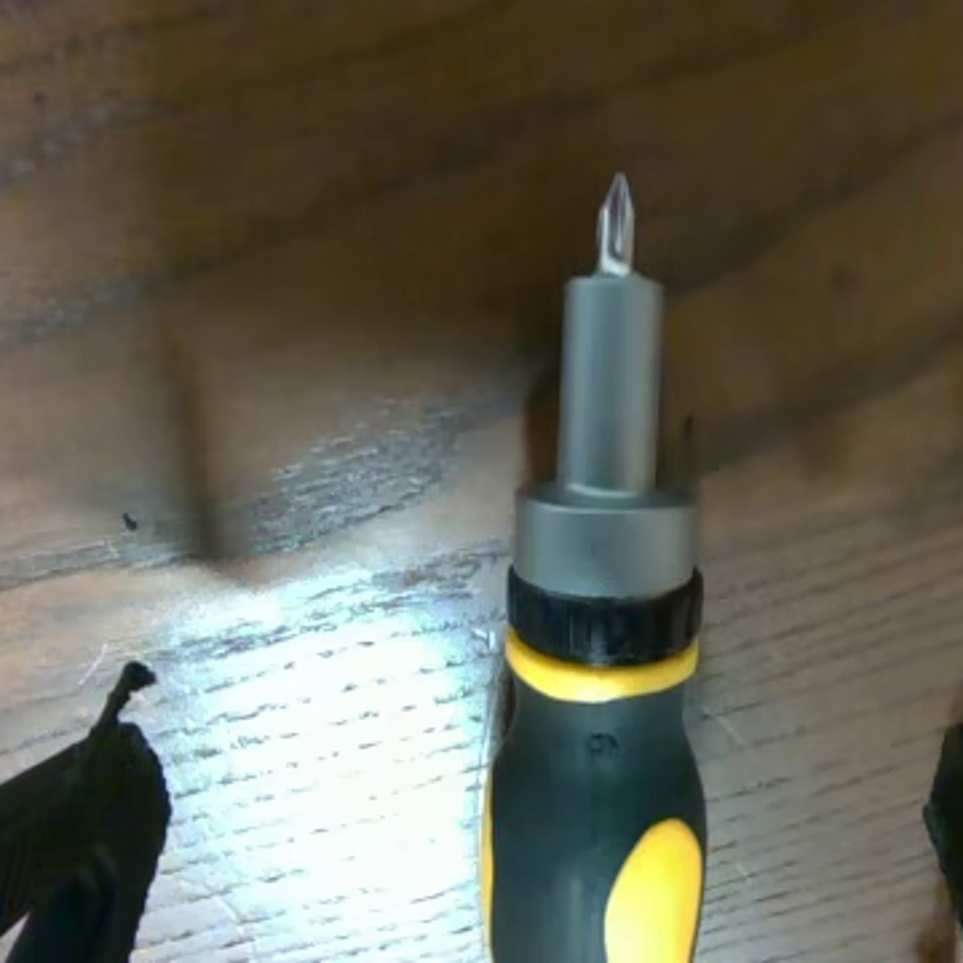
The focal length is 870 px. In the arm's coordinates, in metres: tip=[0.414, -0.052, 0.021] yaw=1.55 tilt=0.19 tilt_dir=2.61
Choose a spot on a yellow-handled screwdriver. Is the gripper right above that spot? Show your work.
Yellow-handled screwdriver: at (592, 811)
Spot straight below the gripper: (532, 748)
Offset right in the picture ≈ 0.007 m
Offset up in the picture ≈ -0.006 m
Picture right, in the arm's axes = (cos(yaw), sin(yaw)) = (cos(1.55), sin(1.55)) = (0.021, 1.000)
Picture up, in the arm's axes = (-sin(yaw), cos(yaw)) = (-1.000, 0.021)
Move = offset right * picture right + offset up * picture up = 0.007 * (0.021, 1.000) + (-0.006) * (-1.000, 0.021) = (0.006, 0.007) m
Goal = tip + move = (0.414, -0.052) + (0.006, 0.007) = (0.420, -0.045) m
Length of the move = sqrt(0.006^2 + 0.007^2) = 0.009 m
Lined up (within 0.02 m)? 0.009 < 0.02, so yes
